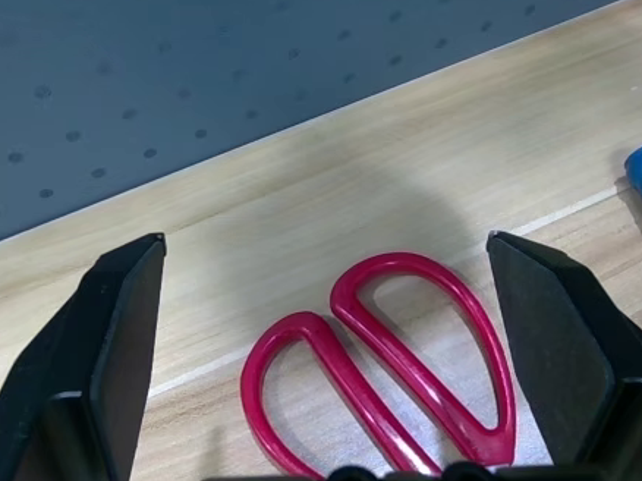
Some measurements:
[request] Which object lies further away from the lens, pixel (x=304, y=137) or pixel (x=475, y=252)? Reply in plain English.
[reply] Pixel (x=304, y=137), by depth.
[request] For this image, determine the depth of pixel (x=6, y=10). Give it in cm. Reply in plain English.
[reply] Pixel (x=6, y=10) sits about 17.6cm away.
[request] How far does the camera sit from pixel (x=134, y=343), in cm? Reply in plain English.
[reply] About 9.7cm from the camera.
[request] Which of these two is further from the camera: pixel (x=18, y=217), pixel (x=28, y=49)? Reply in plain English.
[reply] Probably pixel (x=18, y=217).
